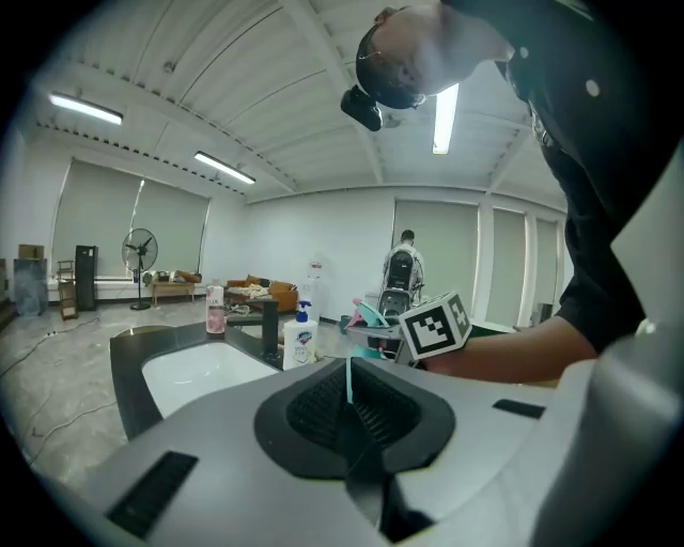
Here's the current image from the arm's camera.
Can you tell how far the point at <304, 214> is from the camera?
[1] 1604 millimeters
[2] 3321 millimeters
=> [2]
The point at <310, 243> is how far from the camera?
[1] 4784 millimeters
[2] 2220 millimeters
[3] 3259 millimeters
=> [3]
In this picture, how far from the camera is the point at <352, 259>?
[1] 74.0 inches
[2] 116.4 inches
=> [2]
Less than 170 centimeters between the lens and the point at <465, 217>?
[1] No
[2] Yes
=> [1]
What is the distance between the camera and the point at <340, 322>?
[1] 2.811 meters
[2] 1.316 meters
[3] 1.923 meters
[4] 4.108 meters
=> [1]
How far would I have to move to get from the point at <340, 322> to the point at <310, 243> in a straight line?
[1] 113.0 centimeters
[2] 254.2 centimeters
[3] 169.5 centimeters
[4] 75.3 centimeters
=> [3]
